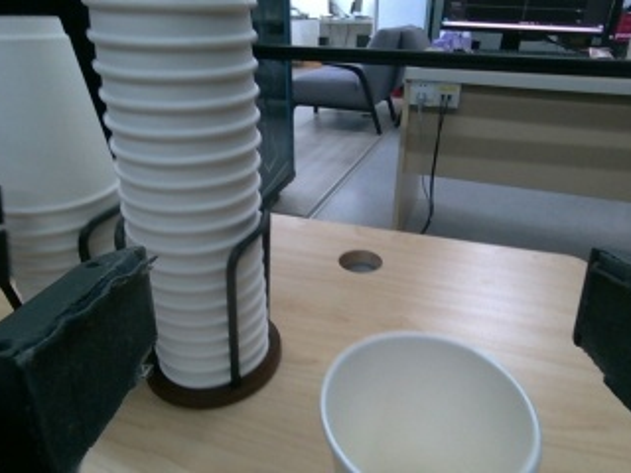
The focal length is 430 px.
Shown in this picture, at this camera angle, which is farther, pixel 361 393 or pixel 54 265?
pixel 54 265

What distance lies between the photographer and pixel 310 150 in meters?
2.999

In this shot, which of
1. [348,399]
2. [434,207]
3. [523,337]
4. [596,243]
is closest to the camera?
[348,399]

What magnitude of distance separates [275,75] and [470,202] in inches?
46.70

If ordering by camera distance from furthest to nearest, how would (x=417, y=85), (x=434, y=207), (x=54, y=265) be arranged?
(x=434, y=207) > (x=417, y=85) > (x=54, y=265)

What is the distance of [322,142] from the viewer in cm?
319.4

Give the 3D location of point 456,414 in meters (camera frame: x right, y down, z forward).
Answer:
(0.069, 0.088, 0.208)

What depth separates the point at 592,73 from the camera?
3.307 feet

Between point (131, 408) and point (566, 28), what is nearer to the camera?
point (131, 408)

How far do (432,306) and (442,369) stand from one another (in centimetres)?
20.6

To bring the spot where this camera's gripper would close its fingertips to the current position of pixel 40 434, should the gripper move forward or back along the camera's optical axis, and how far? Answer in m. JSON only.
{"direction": "back", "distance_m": 0.059}

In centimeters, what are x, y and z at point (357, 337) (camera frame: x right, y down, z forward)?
(3.7, 8.8, 37.2)

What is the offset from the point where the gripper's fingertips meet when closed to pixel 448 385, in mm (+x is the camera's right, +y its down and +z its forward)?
(53, 67, 97)

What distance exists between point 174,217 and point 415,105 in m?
1.439

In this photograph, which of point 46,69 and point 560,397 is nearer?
point 46,69

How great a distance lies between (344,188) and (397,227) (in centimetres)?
63.6

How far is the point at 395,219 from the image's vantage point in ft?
5.950

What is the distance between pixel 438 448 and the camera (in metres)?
0.214

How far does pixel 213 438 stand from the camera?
0.288 metres

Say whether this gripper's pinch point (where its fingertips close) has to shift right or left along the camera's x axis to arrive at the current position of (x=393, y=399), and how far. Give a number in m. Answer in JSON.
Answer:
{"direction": "right", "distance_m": 0.028}

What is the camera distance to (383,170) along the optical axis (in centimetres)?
265.4

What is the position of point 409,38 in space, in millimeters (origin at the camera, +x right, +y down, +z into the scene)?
(719, -1520, 3252)

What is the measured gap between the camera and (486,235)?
6.331ft

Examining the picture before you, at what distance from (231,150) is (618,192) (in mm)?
1639

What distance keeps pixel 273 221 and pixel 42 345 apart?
1.725 feet

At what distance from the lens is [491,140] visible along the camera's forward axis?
1514 mm

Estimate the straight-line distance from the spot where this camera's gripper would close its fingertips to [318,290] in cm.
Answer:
32.7
